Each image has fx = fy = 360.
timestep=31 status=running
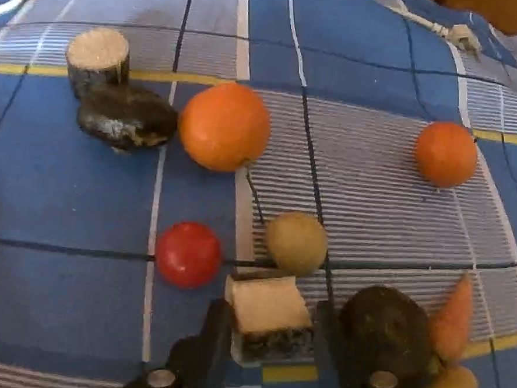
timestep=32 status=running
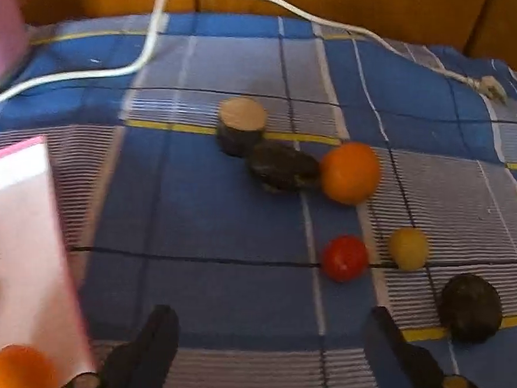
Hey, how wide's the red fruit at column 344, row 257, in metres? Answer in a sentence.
The red fruit at column 344, row 257 is roughly 0.027 m across.
